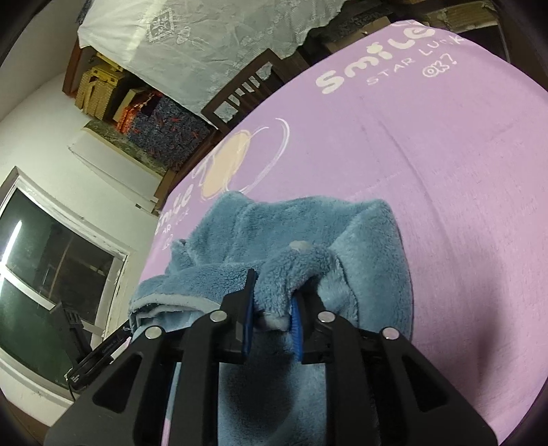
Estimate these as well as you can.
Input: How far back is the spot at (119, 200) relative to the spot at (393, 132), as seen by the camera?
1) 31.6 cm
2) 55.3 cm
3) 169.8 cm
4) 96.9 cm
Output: 4
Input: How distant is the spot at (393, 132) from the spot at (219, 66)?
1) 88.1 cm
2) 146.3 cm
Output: 1
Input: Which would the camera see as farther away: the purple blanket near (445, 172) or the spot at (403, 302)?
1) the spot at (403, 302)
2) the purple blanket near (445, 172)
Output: 2
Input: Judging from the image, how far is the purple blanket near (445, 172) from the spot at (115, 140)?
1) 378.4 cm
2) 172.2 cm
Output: 2
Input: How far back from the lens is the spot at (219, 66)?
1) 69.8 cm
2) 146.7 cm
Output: 1
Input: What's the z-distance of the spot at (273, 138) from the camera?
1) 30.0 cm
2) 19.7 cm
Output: 1
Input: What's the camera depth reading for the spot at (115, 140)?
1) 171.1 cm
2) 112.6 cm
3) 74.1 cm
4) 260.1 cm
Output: 2
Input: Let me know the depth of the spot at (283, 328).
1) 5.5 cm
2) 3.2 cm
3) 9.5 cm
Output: 3
